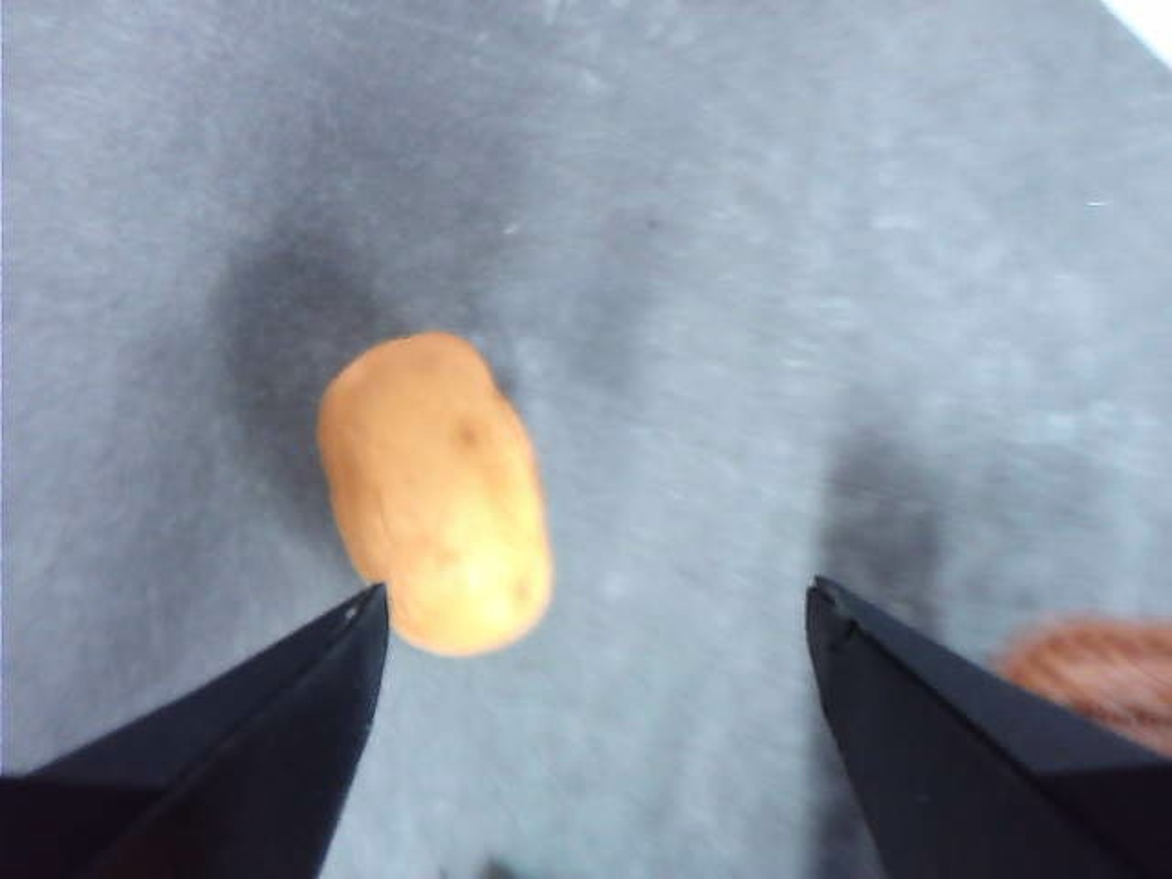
i need the depth for the potato at <429, 466>
A) 0.466m
B) 0.225m
B
Please check if the potato at <429, 466>'s width goes beyond 0.11m.
A) No
B) Yes
A
